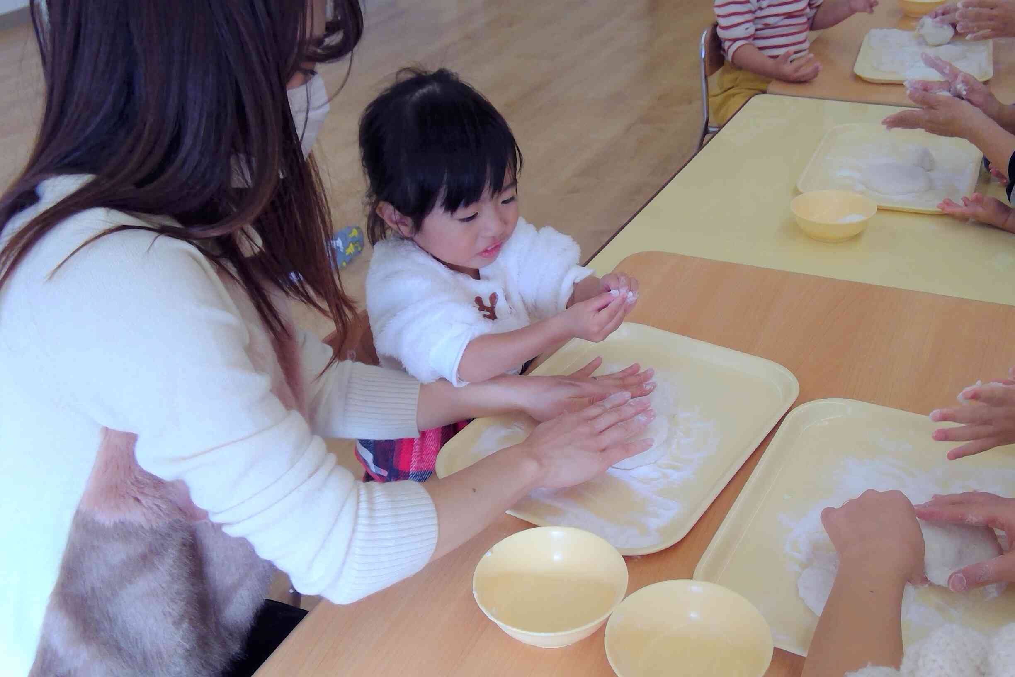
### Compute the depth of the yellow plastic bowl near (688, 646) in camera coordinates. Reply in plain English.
It's 81.7 cm away.

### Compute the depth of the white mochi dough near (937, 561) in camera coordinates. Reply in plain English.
It's 88.6 cm away.

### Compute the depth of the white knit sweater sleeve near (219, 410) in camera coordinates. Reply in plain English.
It's 77.8 cm away.

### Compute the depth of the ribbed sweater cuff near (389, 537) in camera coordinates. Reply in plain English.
It's 85.2 cm away.

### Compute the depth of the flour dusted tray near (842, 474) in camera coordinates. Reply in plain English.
It's 99.9 cm away.

